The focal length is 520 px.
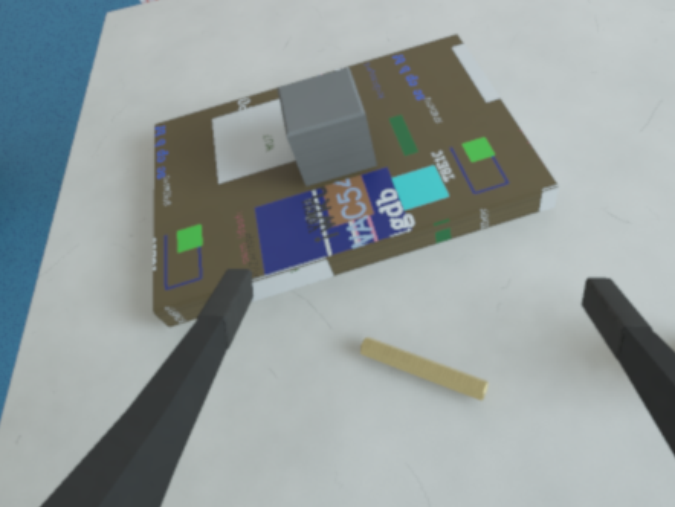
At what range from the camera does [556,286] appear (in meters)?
0.230

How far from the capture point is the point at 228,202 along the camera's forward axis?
0.279 m

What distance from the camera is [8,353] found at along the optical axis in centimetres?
135.8

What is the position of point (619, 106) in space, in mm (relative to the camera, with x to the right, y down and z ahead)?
(161, -84, 279)

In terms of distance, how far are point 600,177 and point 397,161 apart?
0.346 feet

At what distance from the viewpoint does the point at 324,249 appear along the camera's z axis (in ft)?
0.815

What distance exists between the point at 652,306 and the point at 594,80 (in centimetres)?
15.0

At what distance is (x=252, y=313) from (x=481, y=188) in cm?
12.8

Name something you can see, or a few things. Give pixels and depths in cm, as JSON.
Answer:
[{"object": "block", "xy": [326, 125], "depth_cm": 24.0}, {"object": "book", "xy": [345, 220], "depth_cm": 25.5}]

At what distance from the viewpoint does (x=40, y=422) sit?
9.90 inches

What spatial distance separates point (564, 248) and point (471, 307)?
0.055 meters

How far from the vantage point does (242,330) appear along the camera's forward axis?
0.254 meters

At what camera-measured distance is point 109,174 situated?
0.337 metres

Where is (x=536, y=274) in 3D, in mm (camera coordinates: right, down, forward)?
(93, 10, 236)

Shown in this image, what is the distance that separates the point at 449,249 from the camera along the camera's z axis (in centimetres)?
25.3
